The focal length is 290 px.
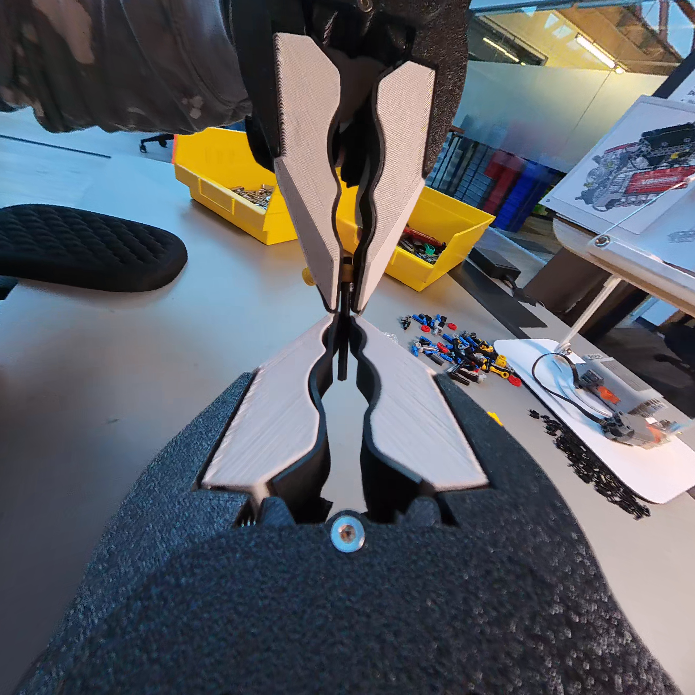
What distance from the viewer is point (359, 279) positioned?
0.13 m

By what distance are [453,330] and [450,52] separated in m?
0.33

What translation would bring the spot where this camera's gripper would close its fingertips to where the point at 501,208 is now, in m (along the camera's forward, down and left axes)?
(4.364, -2.136, -2.380)

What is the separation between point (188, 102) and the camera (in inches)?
8.20

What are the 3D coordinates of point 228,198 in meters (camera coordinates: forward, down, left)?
(0.418, -0.214, 0.170)

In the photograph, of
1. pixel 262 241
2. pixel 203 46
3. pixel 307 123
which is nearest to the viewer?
pixel 307 123

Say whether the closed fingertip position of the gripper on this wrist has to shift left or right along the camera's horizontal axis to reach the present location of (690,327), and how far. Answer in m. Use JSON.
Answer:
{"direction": "right", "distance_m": 1.679}

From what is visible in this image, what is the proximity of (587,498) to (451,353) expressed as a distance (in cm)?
18.1

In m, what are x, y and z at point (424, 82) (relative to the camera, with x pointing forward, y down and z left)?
(0.119, -0.108, -0.031)

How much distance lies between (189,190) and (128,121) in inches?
13.16

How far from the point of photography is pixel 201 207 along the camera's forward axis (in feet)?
1.58

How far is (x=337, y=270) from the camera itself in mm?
126

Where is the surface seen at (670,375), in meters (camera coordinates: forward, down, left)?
(2.045, 0.197, -2.266)

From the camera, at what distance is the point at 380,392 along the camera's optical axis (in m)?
0.09

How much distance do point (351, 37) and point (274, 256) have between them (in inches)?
12.97

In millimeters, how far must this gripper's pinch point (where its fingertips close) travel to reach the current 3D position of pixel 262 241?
350

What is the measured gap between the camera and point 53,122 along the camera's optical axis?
0.737ft

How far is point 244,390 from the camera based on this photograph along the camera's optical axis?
8.9 cm

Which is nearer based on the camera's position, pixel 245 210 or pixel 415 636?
pixel 415 636

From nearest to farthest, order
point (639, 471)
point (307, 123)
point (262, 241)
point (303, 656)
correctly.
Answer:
point (303, 656) → point (307, 123) → point (639, 471) → point (262, 241)

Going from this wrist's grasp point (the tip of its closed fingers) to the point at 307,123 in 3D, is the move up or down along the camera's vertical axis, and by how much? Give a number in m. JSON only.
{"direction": "up", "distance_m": 0.071}

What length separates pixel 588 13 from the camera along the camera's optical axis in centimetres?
340.5

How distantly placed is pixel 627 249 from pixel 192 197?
1.916ft

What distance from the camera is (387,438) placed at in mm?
74

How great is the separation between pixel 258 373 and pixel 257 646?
67mm

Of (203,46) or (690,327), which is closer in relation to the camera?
(203,46)

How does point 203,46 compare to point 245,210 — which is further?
point 245,210
